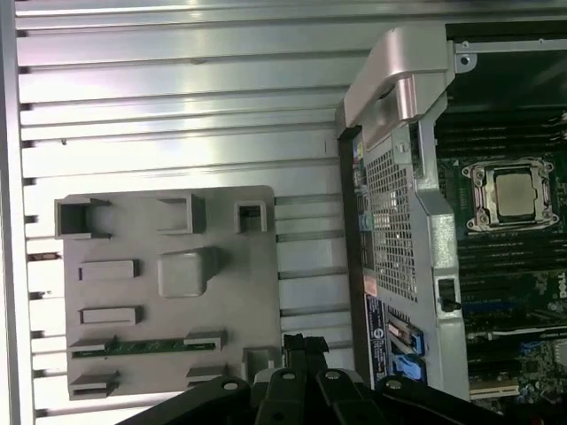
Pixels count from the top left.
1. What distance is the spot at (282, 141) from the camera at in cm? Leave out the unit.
38.0
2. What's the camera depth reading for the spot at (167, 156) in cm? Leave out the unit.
37.3
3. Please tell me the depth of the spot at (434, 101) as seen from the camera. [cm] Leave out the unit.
21.7
